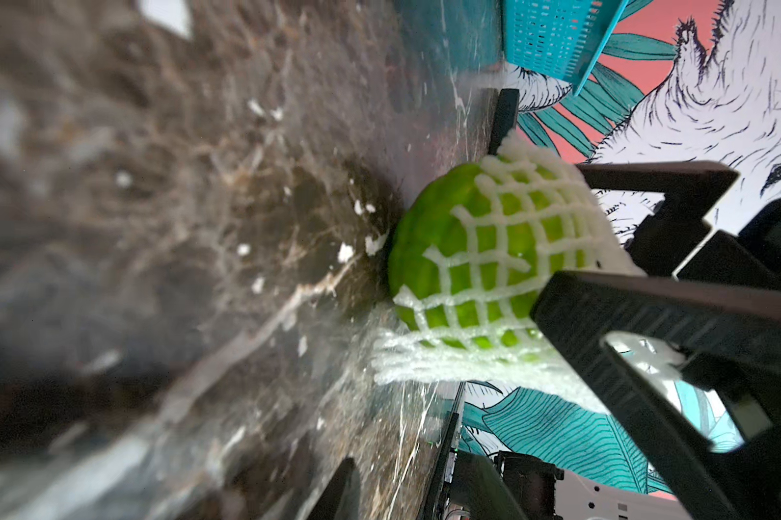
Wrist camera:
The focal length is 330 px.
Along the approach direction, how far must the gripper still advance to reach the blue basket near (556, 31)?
36.1 centimeters or so.
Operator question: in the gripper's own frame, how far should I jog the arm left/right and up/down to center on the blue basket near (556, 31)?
Go 15.2 centimeters right and 15.5 centimeters up.
